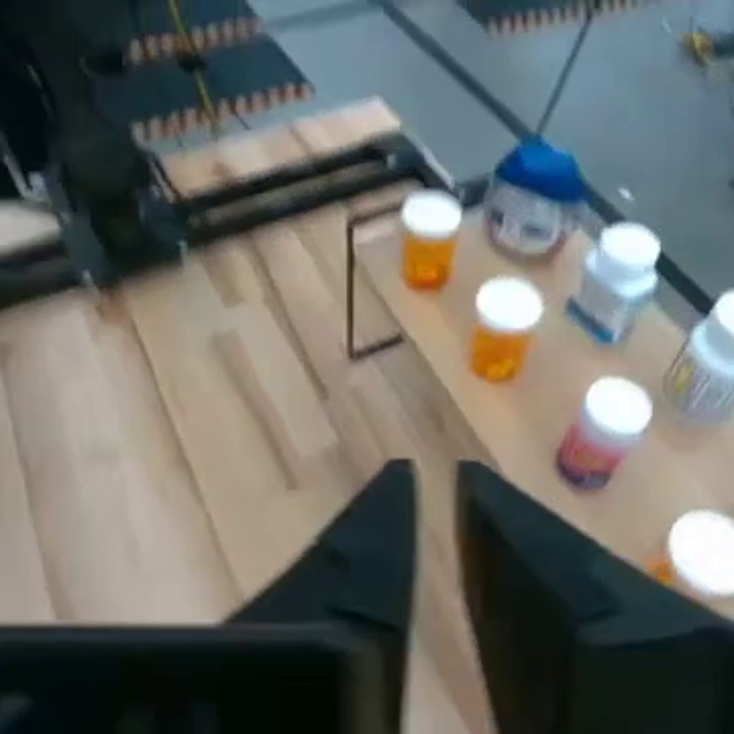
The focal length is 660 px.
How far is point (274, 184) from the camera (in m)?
0.83
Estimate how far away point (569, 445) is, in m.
0.42
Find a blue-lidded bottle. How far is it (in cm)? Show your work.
Location: (535, 192)
Edge pixels: (520, 255), (548, 145)
Apparent size = √((548 − 520)² + (255 − 145)²) = 114 px
Actual size ≈ 9.0 cm
Depth = focal length × actual size ÷ apparent size = 660 × 9.0 ÷ 114 = 52.1 cm
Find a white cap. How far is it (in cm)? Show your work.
Location: (712, 547)
Edge pixels: (712, 512), (712, 596)
Apparent size = 596 − 512 = 84 px
Actual size ≈ 4.5 cm
Depth = focal length × actual size ÷ apparent size = 660 × 4.5 ÷ 84 = 35.4 cm
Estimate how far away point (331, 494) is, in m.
0.59
